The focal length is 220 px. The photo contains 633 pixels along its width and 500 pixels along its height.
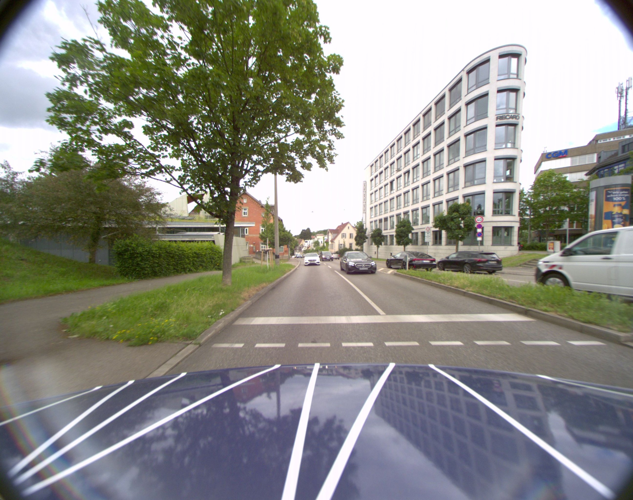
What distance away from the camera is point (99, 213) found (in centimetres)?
963

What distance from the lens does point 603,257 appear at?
1314 mm

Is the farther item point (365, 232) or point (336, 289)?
point (365, 232)

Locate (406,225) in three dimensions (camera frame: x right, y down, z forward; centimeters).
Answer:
(1301, -402, 3273)

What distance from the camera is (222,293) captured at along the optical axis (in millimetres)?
7529

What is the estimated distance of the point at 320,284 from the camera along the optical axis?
35.7 ft

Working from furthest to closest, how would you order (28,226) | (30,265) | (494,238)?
(494,238) → (28,226) → (30,265)

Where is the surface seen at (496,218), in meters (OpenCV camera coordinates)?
(18.42, -3.48, 22.92)

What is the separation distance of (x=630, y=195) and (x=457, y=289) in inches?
289

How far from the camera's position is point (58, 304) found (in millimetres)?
6359

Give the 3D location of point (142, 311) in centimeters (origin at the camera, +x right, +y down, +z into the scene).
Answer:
(-413, 140, 524)

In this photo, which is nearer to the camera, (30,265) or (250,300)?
(250,300)

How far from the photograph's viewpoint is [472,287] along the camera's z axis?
24.5ft

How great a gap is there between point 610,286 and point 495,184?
1107 inches

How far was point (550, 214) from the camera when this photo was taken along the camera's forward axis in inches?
64.7

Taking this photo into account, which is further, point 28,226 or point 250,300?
point 28,226

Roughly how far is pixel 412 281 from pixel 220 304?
27.6ft

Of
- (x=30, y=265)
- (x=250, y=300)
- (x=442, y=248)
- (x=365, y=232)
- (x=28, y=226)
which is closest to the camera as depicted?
(x=250, y=300)

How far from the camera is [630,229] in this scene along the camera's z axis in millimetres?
1250

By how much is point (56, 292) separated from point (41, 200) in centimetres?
438

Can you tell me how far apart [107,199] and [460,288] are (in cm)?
1510

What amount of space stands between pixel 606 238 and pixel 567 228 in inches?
8.2

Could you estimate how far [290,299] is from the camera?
7.72 metres
